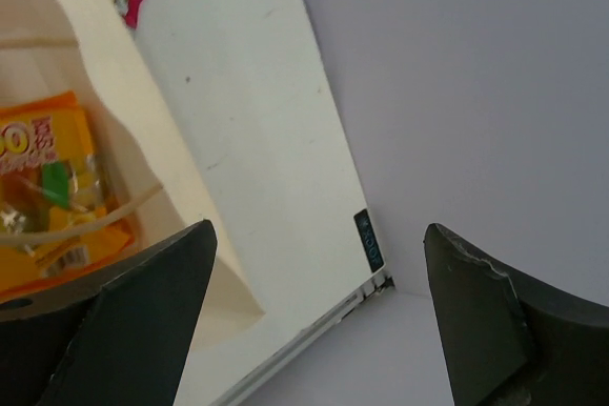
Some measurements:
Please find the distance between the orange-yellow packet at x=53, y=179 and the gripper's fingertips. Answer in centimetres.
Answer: 32.7
